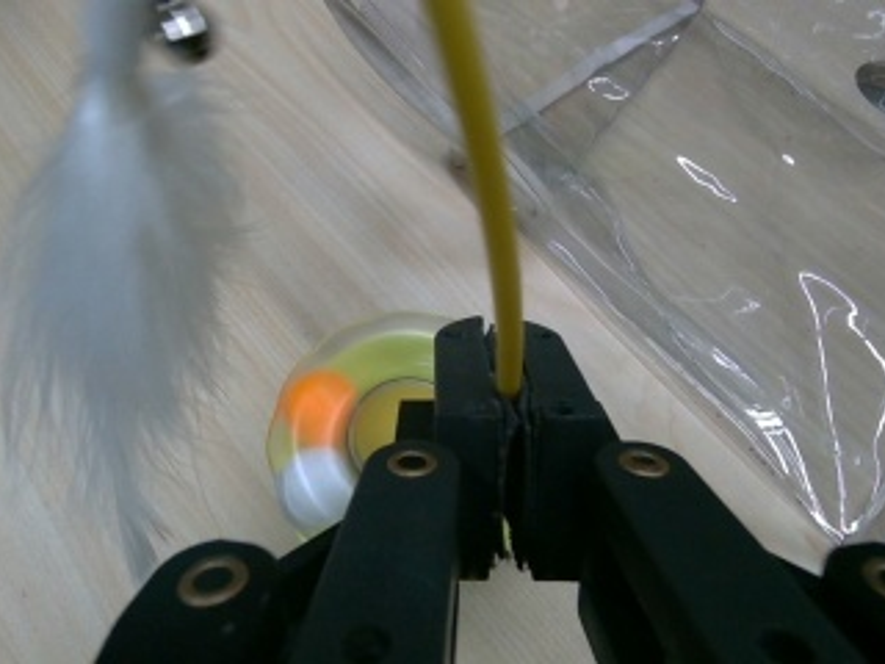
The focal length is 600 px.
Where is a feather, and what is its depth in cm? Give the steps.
Position in the image: (100, 325)
Endpoints: (3, 253), (217, 308)
Span in the image = √((217 - 3)² + (308 - 253)²) = 221 px
Physical span ≈ 9.8 cm
Distance from the camera = focal length × physical span / span in the image = 600 × 9.8 / 221 = 26.6 cm
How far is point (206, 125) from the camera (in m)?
0.298
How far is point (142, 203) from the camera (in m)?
0.269
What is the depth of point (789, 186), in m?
0.312
